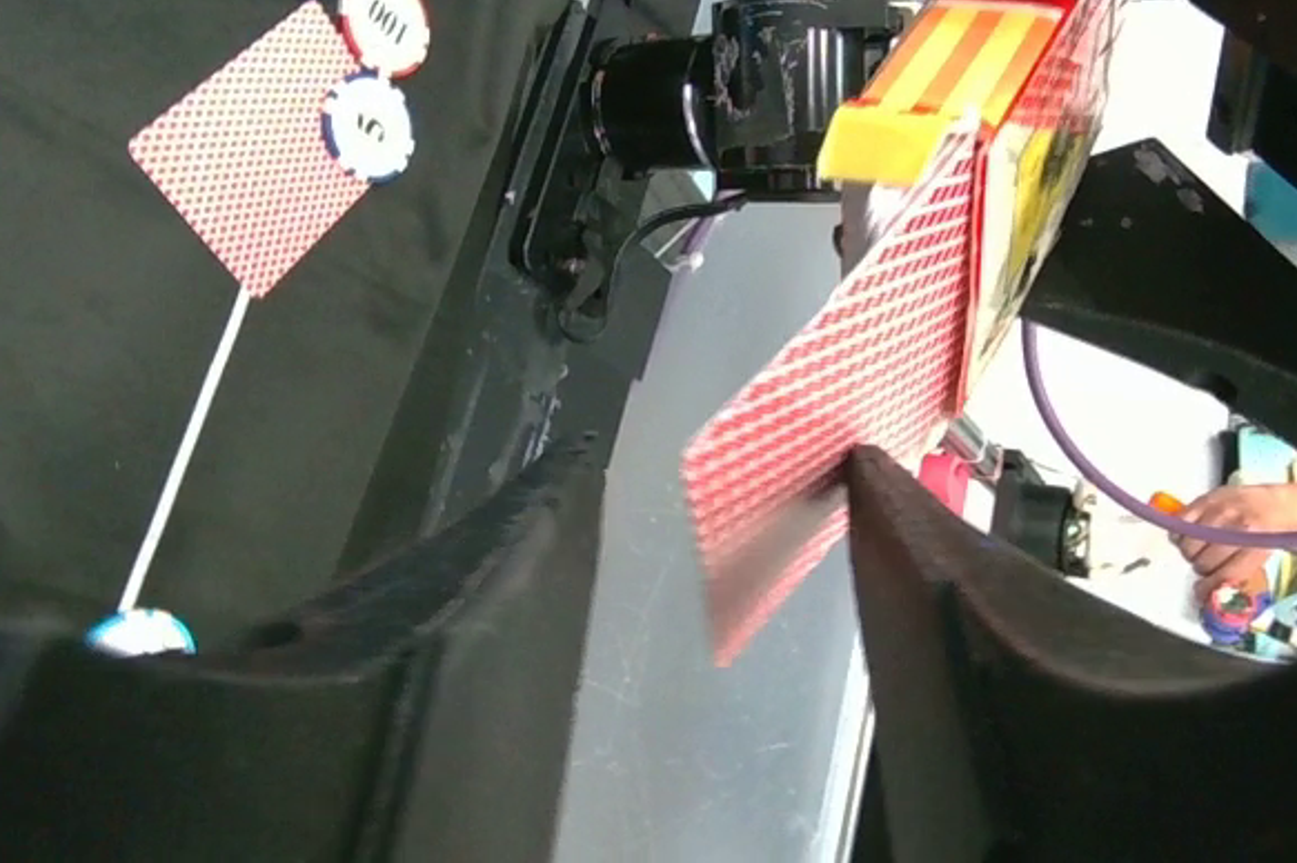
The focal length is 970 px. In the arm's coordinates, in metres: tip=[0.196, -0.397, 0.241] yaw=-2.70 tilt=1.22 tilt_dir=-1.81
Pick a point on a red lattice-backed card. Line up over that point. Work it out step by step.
Red lattice-backed card: at (234, 161)
Spot straight below the gripper: (21, 374)
Offset right in the image ≈ 0.063 m
Offset up in the image ≈ 0.064 m
Image right, in the arm's axes = (cos(yaw), sin(yaw)) = (cos(-2.70), sin(-2.70)) = (-0.904, -0.427)
Image up, in the arm's axes = (-sin(yaw), cos(yaw)) = (0.427, -0.904)
Move = offset right × image right + offset up × image up = 0.063 × (-0.904, -0.427) + 0.064 × (0.427, -0.904) = (-0.030, -0.085) m
Target = tip + move = (0.196, -0.397) + (-0.030, -0.085) = (0.166, -0.482) m
Distance to move = √((-0.030)² + (-0.085)²) = 0.090 m
Lined up before the move (within 0.02 m)? 0.090 ≥ 0.02, so no
